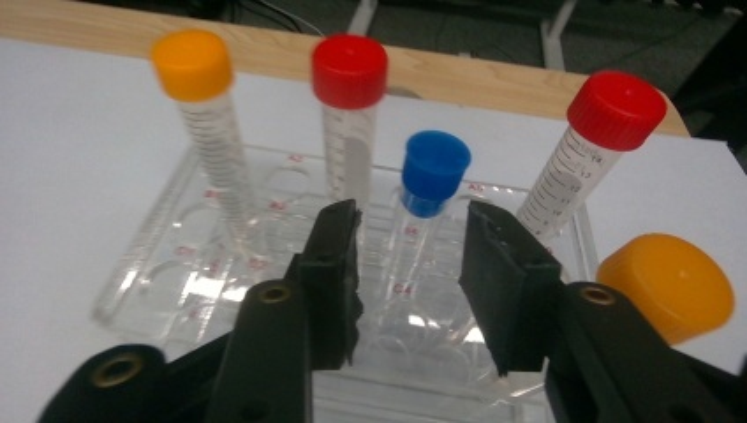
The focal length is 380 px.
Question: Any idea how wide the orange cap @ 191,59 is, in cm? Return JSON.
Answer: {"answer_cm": 1.9}

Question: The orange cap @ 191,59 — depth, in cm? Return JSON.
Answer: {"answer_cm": 10.5}

